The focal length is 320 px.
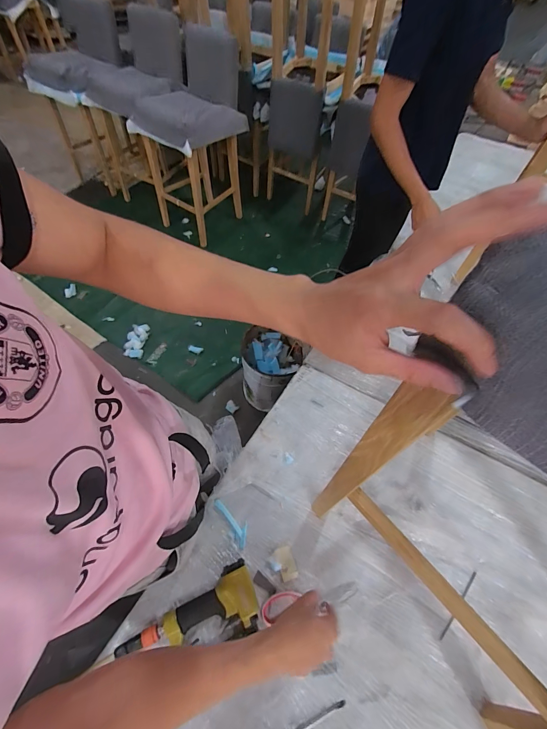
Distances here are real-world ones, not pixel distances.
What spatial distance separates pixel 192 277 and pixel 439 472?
0.758 metres

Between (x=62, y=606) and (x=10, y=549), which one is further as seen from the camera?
(x=62, y=606)

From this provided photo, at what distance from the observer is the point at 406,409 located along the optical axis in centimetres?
29.8

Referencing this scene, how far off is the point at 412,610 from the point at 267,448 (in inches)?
16.81

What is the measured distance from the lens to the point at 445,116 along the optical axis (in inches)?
42.69

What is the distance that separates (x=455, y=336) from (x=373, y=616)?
669 mm

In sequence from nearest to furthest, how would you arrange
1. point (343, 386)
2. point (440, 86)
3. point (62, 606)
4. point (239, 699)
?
point (62, 606) → point (239, 699) → point (343, 386) → point (440, 86)

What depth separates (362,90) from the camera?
1948 millimetres

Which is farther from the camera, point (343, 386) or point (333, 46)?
point (333, 46)

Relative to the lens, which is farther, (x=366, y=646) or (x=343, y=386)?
(x=343, y=386)

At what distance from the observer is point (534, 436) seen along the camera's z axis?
19.3cm

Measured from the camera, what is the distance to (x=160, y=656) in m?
0.368

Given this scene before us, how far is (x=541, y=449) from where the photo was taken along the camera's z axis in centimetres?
19.3

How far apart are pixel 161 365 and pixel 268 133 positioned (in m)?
1.718

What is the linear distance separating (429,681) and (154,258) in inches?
32.01

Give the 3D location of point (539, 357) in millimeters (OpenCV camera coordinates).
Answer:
(138, -3, 171)

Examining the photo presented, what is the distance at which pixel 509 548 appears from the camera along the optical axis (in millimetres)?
693

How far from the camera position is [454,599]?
0.451 m

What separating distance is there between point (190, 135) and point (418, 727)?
2.206m

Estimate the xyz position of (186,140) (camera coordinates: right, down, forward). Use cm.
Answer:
(-44.8, -114.4, 165.6)

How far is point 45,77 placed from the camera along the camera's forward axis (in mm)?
1846

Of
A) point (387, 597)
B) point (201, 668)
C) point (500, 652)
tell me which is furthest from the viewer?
point (387, 597)

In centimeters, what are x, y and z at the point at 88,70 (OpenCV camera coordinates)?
(-102.9, -163.2, 179.2)
